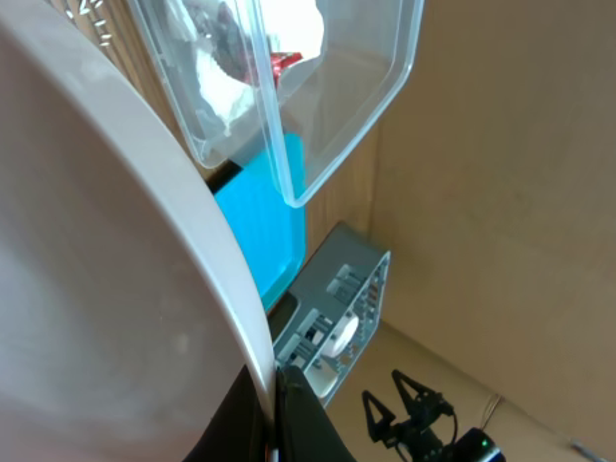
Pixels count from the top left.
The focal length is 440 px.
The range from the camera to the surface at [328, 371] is 89.0 cm.
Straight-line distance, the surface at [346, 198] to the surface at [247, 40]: 56.5 cm.
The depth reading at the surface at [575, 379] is 93.8 cm.
